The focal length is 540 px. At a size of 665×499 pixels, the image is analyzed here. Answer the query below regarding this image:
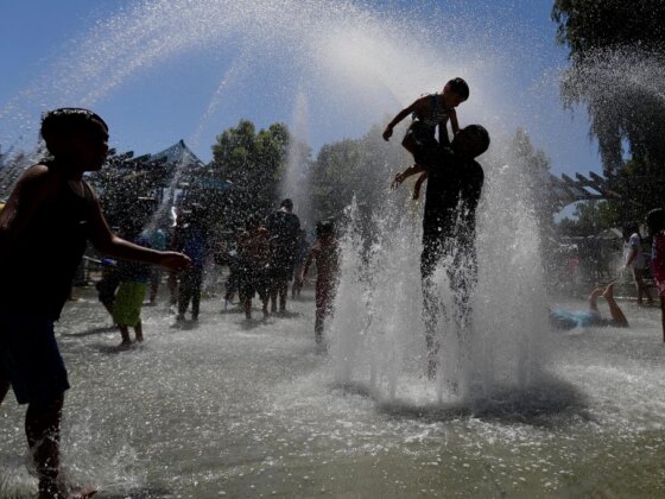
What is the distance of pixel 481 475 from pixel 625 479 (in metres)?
0.60

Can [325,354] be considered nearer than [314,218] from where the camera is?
Yes

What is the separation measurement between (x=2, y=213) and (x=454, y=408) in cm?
256

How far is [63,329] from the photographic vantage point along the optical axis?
22.2 feet

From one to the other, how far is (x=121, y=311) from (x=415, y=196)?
3.41 meters

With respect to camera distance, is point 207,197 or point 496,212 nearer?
point 496,212

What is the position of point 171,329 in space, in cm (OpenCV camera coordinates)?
(-210, 105, 711)

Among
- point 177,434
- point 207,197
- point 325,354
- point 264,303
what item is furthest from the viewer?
point 207,197

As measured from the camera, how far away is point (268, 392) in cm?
369

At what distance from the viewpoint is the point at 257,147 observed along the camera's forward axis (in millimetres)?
44222

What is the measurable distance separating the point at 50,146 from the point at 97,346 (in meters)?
3.86

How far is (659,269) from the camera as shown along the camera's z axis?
628cm

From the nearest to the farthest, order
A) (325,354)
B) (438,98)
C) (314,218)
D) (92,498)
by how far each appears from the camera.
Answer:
(92,498), (438,98), (325,354), (314,218)

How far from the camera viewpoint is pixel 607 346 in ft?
19.0

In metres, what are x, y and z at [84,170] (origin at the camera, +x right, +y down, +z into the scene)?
(-1.11, -0.36, 2.46)

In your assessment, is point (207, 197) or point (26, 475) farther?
point (207, 197)

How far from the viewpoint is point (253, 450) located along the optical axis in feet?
8.46

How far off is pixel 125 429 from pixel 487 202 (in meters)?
4.02

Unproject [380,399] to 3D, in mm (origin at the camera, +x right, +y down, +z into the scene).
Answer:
(308, 960, 3408)

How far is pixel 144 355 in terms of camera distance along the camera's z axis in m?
5.19

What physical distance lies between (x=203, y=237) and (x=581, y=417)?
21.6 ft

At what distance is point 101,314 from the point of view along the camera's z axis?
27.7 ft

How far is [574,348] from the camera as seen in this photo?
564 centimetres
